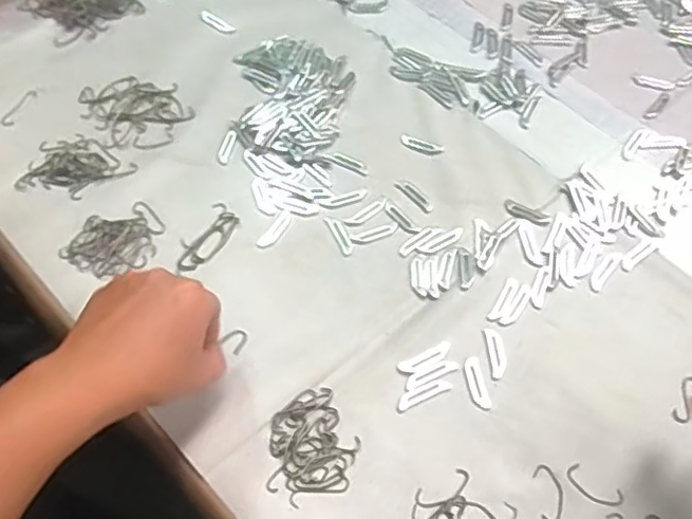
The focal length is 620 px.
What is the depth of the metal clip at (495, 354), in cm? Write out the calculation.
Endpoints: (491, 328), (500, 379)
Actual size ≈ 3.9 cm
Size in the image = sqrt((500 - 491)^2 + (379 - 328)^2) = 52 px
Depth = focal length * actual size / size in the image = 620 * 3.9 / 52 = 46.5 cm
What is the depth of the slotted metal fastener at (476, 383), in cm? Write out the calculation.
Endpoints: (468, 357), (485, 410)
Actual size ≈ 4.1 cm
Size in the image = sqrt((485 - 468)^2 + (410 - 357)^2) = 56 px
Depth = focal length * actual size / size in the image = 620 * 4.1 / 56 = 45.4 cm
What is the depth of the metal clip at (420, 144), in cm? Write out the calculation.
Endpoints: (400, 138), (442, 153)
Actual size ≈ 4.1 cm
Size in the image = sqrt((442 - 400)^2 + (153 - 138)^2) = 45 px
Depth = focal length * actual size / size in the image = 620 * 4.1 / 45 = 56.5 cm
